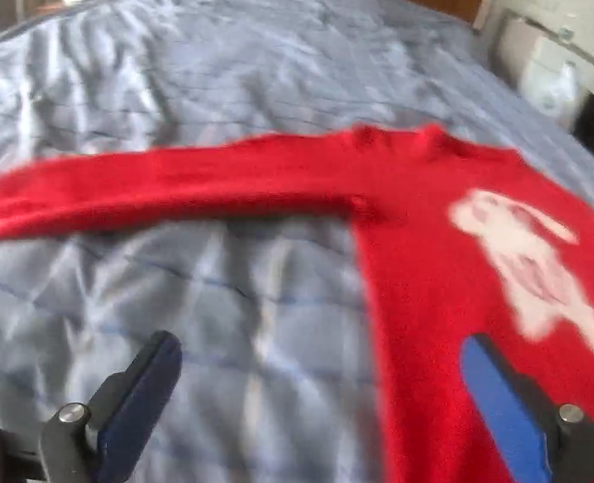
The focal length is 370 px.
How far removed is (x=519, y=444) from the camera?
0.217 feet

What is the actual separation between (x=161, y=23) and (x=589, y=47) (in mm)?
2390

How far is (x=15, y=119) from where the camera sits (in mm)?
322

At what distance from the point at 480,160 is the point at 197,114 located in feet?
1.161

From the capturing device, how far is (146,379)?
3.38 inches

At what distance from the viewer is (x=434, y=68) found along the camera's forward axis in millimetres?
832

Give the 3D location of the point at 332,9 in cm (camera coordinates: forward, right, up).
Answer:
(113.5, 11.6, 82.7)

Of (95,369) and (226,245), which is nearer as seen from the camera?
(95,369)

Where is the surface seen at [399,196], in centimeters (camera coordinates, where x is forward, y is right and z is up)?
(31.7, 9.0, 4.0)

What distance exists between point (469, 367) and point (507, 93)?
3.088 ft

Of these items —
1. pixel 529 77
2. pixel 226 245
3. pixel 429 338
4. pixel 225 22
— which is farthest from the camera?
pixel 529 77

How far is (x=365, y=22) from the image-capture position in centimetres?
111.5

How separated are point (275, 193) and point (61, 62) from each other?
464mm

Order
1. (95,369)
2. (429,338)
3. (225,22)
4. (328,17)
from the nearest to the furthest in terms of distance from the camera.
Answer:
(95,369) < (429,338) < (225,22) < (328,17)

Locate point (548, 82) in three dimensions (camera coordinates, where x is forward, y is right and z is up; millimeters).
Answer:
(1335, 1183, 753)

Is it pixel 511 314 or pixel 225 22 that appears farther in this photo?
pixel 225 22

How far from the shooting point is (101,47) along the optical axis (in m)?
0.523

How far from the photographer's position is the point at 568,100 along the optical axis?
1328 millimetres

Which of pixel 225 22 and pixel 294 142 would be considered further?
pixel 225 22

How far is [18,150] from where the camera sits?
27.5 cm

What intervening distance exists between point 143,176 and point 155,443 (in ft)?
0.636

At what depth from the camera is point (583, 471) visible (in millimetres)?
44

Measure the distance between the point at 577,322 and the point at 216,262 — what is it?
0.929 ft
